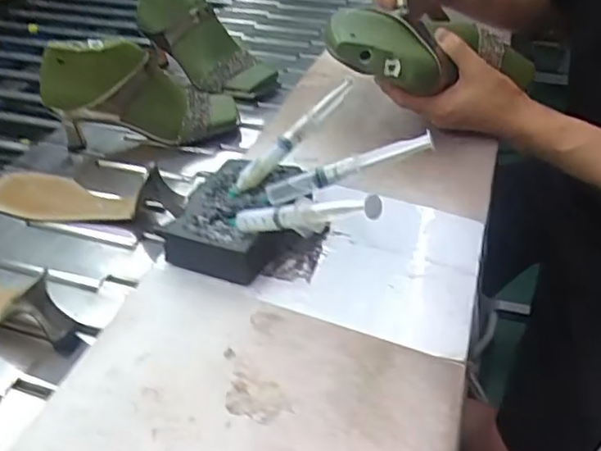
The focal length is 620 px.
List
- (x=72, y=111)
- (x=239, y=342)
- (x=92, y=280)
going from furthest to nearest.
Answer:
(x=72, y=111)
(x=92, y=280)
(x=239, y=342)

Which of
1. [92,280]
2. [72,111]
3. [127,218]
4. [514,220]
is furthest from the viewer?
[514,220]

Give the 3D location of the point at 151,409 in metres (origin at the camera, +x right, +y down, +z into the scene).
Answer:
(-0.093, 0.115, 0.386)

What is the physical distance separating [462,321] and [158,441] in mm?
230

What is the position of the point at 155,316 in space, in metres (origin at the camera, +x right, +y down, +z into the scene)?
(-0.105, 0.066, 0.451)

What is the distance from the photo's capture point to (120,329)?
44.6 cm

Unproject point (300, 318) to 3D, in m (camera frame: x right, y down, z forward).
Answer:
(0.000, 0.068, 0.452)

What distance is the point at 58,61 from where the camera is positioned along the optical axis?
27.79 inches

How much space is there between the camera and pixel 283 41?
109.2 cm

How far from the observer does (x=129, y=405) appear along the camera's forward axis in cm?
38.8

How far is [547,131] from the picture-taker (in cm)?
63.6

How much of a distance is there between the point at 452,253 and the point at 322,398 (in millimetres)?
188

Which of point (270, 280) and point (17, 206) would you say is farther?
point (17, 206)

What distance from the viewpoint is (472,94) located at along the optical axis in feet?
2.101

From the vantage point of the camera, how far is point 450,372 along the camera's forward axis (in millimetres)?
416

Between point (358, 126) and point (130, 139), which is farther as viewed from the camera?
point (130, 139)

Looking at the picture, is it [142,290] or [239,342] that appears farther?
[142,290]

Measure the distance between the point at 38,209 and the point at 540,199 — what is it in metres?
0.618

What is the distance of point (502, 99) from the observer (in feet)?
2.088

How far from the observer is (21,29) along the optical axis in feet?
3.862

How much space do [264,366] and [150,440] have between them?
0.282ft

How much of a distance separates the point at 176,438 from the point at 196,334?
0.275ft

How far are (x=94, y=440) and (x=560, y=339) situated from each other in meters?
0.593
